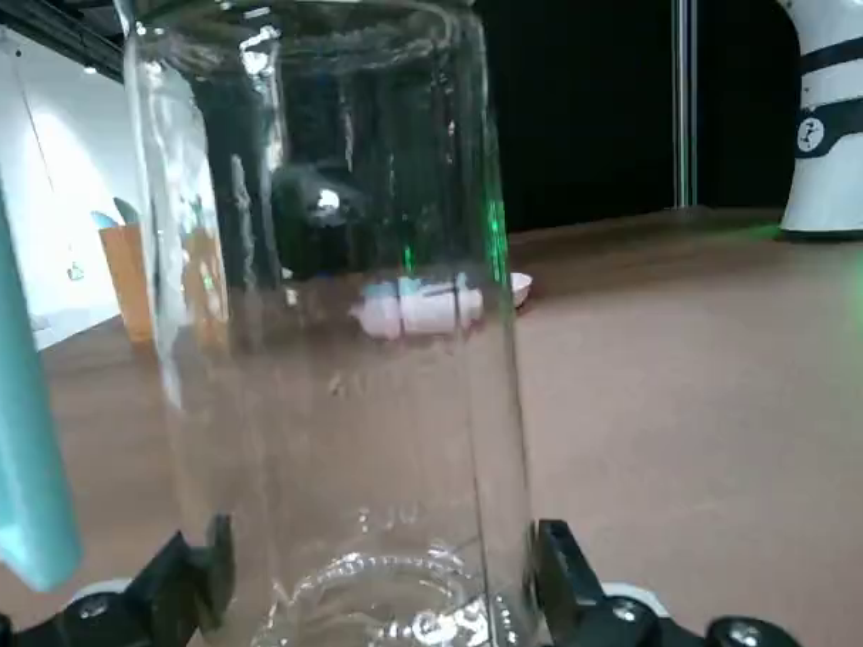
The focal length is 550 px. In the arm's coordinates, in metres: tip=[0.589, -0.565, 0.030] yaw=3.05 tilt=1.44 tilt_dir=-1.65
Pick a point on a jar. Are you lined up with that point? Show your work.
Jar: at (324, 235)
Where the gripper would land if lowered vertically: (398, 616)
Gap right in the image ≈ 0.006 m (measured in the arm's xy plane; from this camera angle, the point appears left of the landing spot)
Gap up in the image ≈ -0.036 m (measured in the arm's xy plane; from this camera angle, the point appears above the landing spot)
Image right, in the arm's axes = (cos(yaw), sin(yaw)) = (cos(3.05), sin(3.05)) = (-0.996, 0.091)
Image up, in the arm's axes = (-sin(yaw), cos(yaw)) = (-0.091, -0.996)
Move = gap right * image right + gap up * image up = 0.006 * (-0.996, 0.091) + (-0.036) * (-0.091, -0.996) = (-0.003, 0.036) m
New position = tip + move = (0.589, -0.565) + (-0.003, 0.036) = (0.586, -0.529) m
Length of the move = sqrt((-0.003)^2 + 0.036^2) = 0.036 m
Lined up (within 0.02 m)? 0.036 >= 0.02, so no
